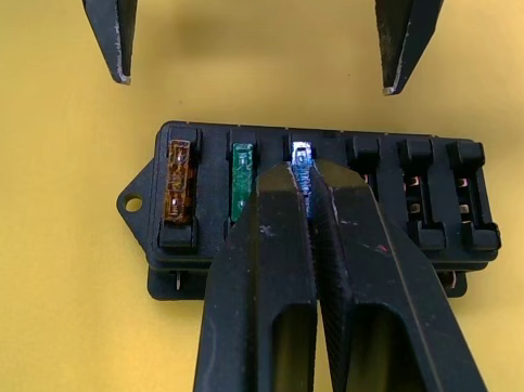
Actual length of the orange fuse located at 178,184, please.
A: 40 mm B: 12 mm C: 22 mm
Answer: C: 22 mm
Using depth, how far is the green fuse located at 240,184 from the orange fuse located at 178,184?
Answer: 16 mm.
So how far away from us is the orange fuse located at 178,184 in this picture?
A: 408 mm B: 109 mm C: 211 mm
Answer: B: 109 mm
